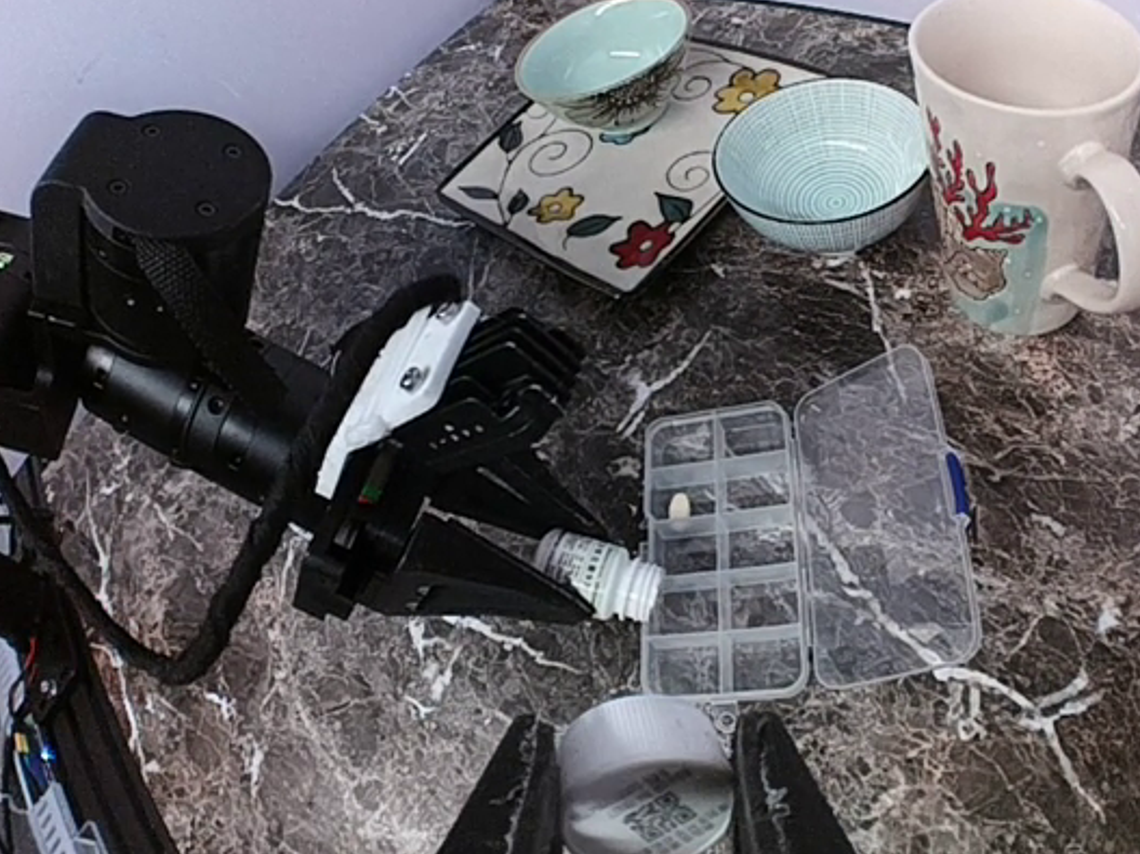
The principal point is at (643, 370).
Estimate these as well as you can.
in camera coordinates (x forward, y left, z up), what is the position of the white bottle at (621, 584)? use inches. [10.4, 0.3, -3.1]
Could you estimate the x, y, z coordinates of the decorated mug relative to the camera? I'd like them in inches, and the axes are x forward, y left, z up. [10.6, -6.5, 5.0]
